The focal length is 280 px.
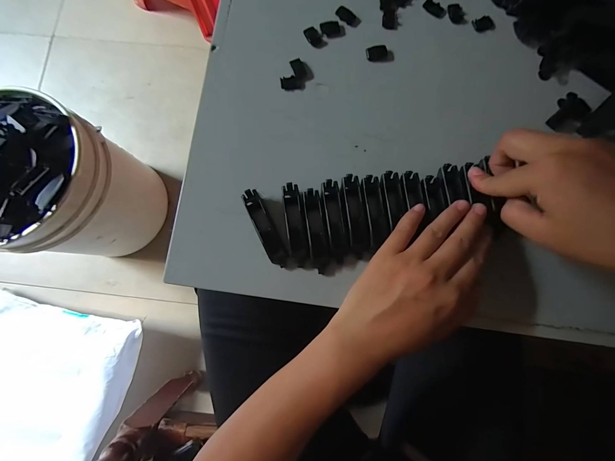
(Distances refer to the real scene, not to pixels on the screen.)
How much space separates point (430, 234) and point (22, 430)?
1.232 meters

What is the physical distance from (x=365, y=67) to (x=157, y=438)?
0.635 m

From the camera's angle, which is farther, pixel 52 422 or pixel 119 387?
pixel 52 422

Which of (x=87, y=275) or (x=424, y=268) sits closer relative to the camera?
(x=424, y=268)

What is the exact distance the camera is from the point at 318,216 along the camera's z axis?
0.828 feet

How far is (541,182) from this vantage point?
18.1 cm

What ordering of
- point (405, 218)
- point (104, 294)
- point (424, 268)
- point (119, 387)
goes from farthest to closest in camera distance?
point (104, 294), point (119, 387), point (405, 218), point (424, 268)

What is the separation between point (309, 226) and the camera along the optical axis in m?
0.250

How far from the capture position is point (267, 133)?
0.283m

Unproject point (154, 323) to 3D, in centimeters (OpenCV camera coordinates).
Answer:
(-44.6, 27.0, 82.4)

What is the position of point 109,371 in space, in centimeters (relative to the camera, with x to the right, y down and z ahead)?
(-46.1, 33.0, 66.0)

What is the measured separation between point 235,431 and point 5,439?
1031 mm

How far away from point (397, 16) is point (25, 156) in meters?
0.602

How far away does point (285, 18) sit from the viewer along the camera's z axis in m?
0.295

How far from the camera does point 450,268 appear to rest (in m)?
0.212

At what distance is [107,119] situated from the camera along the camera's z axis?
0.898 m

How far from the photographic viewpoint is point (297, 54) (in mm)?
289

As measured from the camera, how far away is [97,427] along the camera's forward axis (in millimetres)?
640

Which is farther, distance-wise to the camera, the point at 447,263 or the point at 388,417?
the point at 388,417

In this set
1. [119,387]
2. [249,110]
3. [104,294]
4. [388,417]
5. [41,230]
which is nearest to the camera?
[249,110]

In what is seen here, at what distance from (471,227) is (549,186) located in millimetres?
61

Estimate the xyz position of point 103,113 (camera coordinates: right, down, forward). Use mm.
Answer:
(-649, -373, 898)

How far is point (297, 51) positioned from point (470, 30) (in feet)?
0.598
